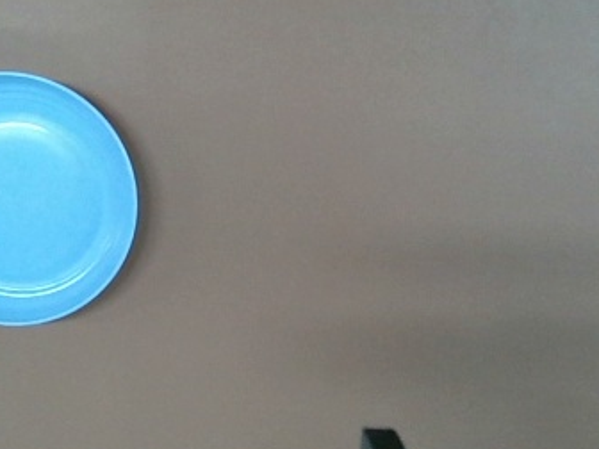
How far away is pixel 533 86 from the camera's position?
557mm

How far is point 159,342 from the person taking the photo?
56.4cm

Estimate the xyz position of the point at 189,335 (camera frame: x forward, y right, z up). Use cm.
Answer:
(56.6, -9.1, -9.1)

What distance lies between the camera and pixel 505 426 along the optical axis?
61.1 centimetres

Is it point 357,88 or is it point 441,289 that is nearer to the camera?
point 357,88

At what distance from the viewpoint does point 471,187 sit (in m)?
0.567

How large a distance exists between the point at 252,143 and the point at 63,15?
0.177 meters

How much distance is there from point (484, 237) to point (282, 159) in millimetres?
174

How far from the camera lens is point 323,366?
583mm

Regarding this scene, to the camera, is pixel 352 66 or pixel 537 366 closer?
pixel 352 66

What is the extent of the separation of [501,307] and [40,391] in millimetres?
388

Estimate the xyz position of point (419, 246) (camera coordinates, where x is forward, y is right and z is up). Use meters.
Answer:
(0.572, 0.094, -0.017)

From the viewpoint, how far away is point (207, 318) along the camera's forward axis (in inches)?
22.23

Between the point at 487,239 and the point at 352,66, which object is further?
the point at 487,239

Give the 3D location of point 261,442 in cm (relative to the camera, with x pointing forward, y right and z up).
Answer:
(59.1, -3.4, -18.4)

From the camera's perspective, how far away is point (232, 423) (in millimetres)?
585

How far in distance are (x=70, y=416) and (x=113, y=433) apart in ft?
0.128

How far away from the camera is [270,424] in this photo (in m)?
0.589

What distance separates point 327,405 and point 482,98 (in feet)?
0.913

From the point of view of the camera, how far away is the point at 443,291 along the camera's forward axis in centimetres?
58.1
